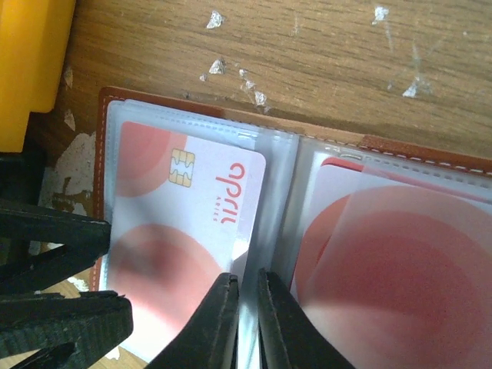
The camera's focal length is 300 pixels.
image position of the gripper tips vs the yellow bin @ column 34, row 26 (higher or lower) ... lower
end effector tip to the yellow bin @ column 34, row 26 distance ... 4.5 inches
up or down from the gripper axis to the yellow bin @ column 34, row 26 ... up
